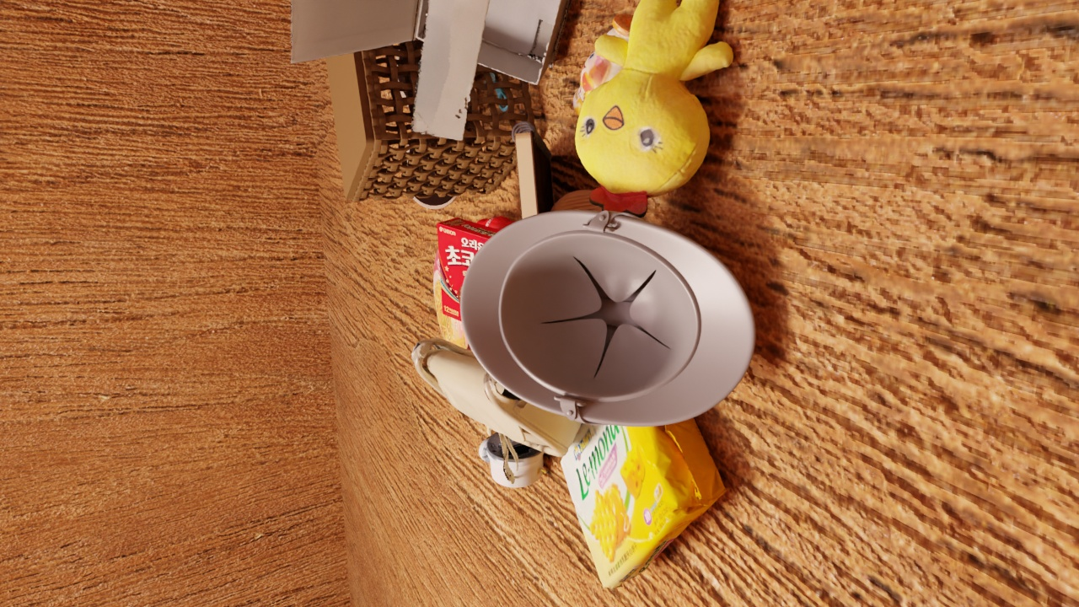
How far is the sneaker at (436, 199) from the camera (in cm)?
126.6
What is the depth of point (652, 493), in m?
0.756
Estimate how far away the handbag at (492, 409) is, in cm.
85.6
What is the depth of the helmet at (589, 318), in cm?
71.2
